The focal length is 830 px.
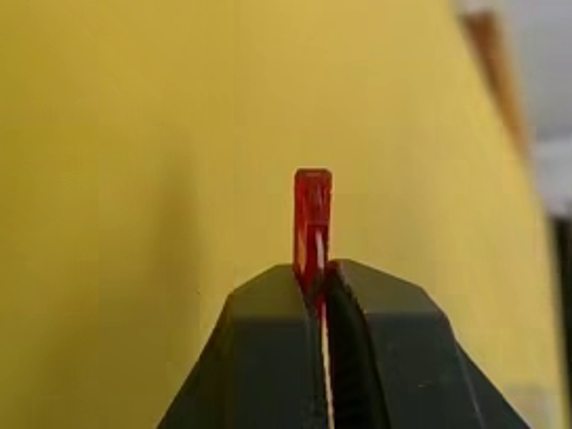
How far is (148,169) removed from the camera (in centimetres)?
13.0

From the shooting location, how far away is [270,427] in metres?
0.065

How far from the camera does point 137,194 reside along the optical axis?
0.413ft

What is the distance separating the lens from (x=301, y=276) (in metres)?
0.094

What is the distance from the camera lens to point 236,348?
73 mm

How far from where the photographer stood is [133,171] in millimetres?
126

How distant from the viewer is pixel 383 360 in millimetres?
71

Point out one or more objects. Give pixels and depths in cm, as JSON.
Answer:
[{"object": "red fuse", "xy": [312, 215], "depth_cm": 10.2}]
